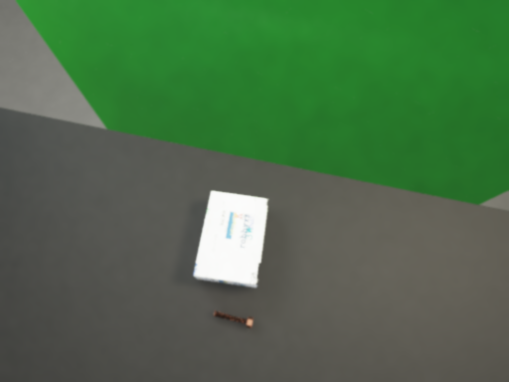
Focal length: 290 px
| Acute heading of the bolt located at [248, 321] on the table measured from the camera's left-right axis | 13° |
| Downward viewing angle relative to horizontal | 66° |
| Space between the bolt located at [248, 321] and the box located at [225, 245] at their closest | 3.9 centimeters |
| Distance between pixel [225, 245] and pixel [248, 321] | 10.7 centimeters |
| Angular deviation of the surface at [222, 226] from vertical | 90° |
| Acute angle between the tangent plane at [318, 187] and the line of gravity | 90° |
